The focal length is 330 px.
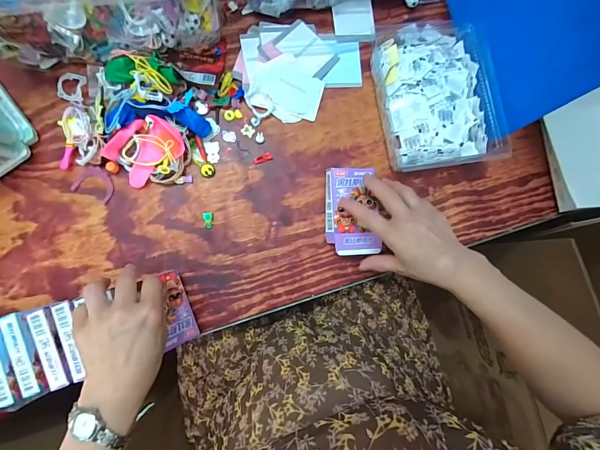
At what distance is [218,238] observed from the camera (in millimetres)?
461

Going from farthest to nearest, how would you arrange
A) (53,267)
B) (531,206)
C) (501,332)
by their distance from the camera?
(531,206), (53,267), (501,332)

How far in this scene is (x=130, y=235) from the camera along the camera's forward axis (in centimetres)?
45.1

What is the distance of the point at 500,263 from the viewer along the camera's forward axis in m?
0.625

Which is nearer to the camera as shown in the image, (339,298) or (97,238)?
(97,238)

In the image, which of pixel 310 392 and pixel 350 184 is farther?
pixel 350 184

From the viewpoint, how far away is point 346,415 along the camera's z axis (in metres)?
0.260

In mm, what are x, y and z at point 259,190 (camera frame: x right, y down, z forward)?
(-58, -49, 474)

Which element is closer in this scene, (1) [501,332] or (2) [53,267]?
(1) [501,332]

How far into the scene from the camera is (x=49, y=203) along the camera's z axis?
0.448 m

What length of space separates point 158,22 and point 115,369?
42.3 cm

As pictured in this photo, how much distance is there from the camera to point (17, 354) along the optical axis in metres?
0.365

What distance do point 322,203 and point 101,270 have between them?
0.316 metres

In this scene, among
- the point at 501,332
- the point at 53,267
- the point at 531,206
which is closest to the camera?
the point at 501,332

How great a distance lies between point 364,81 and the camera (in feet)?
1.671

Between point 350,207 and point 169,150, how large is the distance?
0.248m

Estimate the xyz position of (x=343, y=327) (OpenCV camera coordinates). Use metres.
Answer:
(0.060, 0.142, 0.454)

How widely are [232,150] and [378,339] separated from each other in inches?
13.13

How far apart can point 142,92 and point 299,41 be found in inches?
9.56

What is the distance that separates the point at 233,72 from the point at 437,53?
303mm

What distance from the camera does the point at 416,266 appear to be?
377mm

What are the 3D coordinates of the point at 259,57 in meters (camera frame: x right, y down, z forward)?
(-0.060, -0.248, 0.486)

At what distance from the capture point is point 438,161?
0.465 metres
